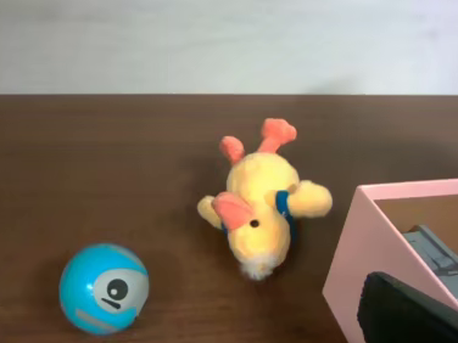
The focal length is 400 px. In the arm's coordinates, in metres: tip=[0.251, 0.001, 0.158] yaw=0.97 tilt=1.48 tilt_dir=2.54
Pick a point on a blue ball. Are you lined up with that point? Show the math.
Blue ball: pixel (104, 284)
Where the gripper would land if lowered vertically: below the image
Gap right in the image ≈ -0.042 m
Gap up in the image ≈ 0.101 m
Image right, in the arm's axes = (cos(yaw), sin(yaw)) = (cos(0.97), sin(0.97)) = (0.565, 0.825)
Image up, in the arm's axes = (-sin(yaw), cos(yaw)) = (-0.825, 0.565)
Move = gap right × image right + gap up × image up = -0.042 × (0.565, 0.825) + 0.101 × (-0.825, 0.565) = (-0.107, 0.022) m
New position = tip + move = (0.251, 0.001) + (-0.107, 0.022) = (0.144, 0.023) m
Length of the move = √((-0.107)² + 0.022²) = 0.109 m
Lined up (within 0.02 m)? 0.109 ≥ 0.02, so no
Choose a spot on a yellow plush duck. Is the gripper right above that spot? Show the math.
Yellow plush duck: pixel (266, 198)
Where the gripper would land if lowered vertically: below the image
Gap right in the image ≈ 0.075 m
Gap up in the image ≈ 0.198 m
Image right, in the arm's axes = (cos(yaw), sin(yaw)) = (cos(0.97), sin(0.97)) = (0.565, 0.825)
Image up, in the arm's axes = (-sin(yaw), cos(yaw)) = (-0.825, 0.565)
Move = gap right × image right + gap up × image up = 0.075 × (0.565, 0.825) + 0.198 × (-0.825, 0.565) = (-0.121, 0.174) m
New position = tip + move = (0.251, 0.001) + (-0.121, 0.174) = (0.130, 0.175) m
Length of the move = √((-0.121)² + 0.174²) = 0.212 m
Lined up (within 0.02 m)? 0.212 ≥ 0.02, so no
